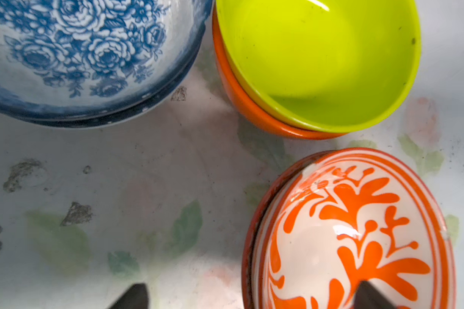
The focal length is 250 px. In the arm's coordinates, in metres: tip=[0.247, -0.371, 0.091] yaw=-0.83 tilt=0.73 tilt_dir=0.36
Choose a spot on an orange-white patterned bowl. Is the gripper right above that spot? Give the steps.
Orange-white patterned bowl: at (352, 223)
Going straight down, the gripper lands at: (239, 274)
Error right in the picture ≈ 0.083 m
Error up in the picture ≈ 0.014 m
Picture right, in the arm's axes = (cos(yaw), sin(yaw)) = (cos(-0.83), sin(-0.83)) = (0.675, -0.738)
Picture up, in the arm's axes = (-sin(yaw), cos(yaw)) = (0.738, 0.675)
Move = error right · picture right + error up · picture up = 0.083 · (0.675, -0.738) + 0.014 · (0.738, 0.675) = (0.066, -0.052) m
Goal = tip + move = (0.247, -0.371) + (0.066, -0.052) = (0.313, -0.423) m
Distance to move = √(0.066² + (-0.052)²) = 0.084 m
Lined up (within 0.02 m)? 0.084 ≥ 0.02, so no
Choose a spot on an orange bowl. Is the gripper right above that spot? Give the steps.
Orange bowl: at (246, 106)
Going straight down, the gripper lands at: (239, 274)
Error right in the picture ≈ 0.006 m
Error up in the picture ≈ 0.073 m
Picture right, in the arm's axes = (cos(yaw), sin(yaw)) = (cos(-0.83), sin(-0.83)) = (0.675, -0.738)
Picture up, in the arm's axes = (-sin(yaw), cos(yaw)) = (0.738, 0.675)
Move = error right · picture right + error up · picture up = 0.006 · (0.675, -0.738) + 0.073 · (0.738, 0.675) = (0.058, 0.045) m
Goal = tip + move = (0.247, -0.371) + (0.058, 0.045) = (0.305, -0.326) m
Distance to move = √(0.058² + 0.045²) = 0.073 m
Lined up (within 0.02 m)? 0.073 ≥ 0.02, so no
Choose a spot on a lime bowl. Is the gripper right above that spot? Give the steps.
Lime bowl: at (317, 11)
Going straight down, the gripper lands at: (239, 274)
Error right in the picture ≈ 0.055 m
Error up in the picture ≈ 0.139 m
Picture right, in the arm's axes = (cos(yaw), sin(yaw)) = (cos(-0.83), sin(-0.83)) = (0.675, -0.738)
Picture up, in the arm's axes = (-sin(yaw), cos(yaw)) = (0.738, 0.675)
Move = error right · picture right + error up · picture up = 0.055 · (0.675, -0.738) + 0.139 · (0.738, 0.675) = (0.140, 0.053) m
Goal = tip + move = (0.247, -0.371) + (0.140, 0.053) = (0.387, -0.318) m
Distance to move = √(0.140² + 0.053²) = 0.150 m
Lined up (within 0.02 m)? 0.150 ≥ 0.02, so no
